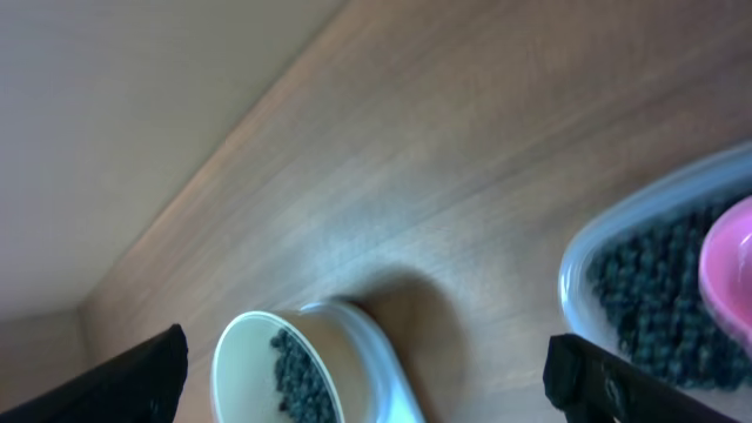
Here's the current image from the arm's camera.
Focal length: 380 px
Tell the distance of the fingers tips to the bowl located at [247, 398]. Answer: approximately 13.6 inches
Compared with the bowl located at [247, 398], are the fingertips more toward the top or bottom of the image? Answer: top
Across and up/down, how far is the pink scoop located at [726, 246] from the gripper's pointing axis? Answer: 6.8 inches right, 0.8 inches down
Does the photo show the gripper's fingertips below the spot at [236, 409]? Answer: no
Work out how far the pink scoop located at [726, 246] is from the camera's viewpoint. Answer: approximately 7.3 inches
